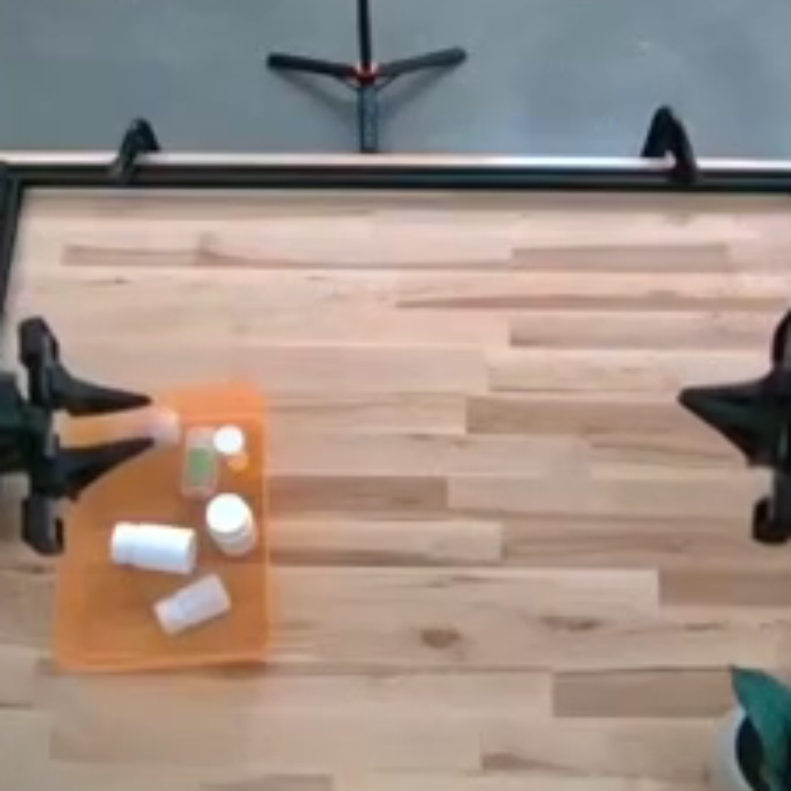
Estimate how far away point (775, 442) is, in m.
0.825
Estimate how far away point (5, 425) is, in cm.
78.9
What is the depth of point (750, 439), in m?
0.868
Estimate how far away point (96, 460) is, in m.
0.848
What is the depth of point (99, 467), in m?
0.860
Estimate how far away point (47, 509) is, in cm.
81.5
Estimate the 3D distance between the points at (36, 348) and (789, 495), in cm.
57.4
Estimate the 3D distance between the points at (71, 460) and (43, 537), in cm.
6.2
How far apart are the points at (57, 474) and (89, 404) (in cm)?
8.2
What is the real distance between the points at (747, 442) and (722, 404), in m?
0.041
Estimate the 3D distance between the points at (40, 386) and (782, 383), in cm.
57.6
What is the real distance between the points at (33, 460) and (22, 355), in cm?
8.2
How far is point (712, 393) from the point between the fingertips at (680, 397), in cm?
2.4
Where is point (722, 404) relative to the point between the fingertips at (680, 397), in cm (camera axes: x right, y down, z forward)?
2.9, 0.5, -1.3
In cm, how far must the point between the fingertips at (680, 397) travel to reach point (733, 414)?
4.2
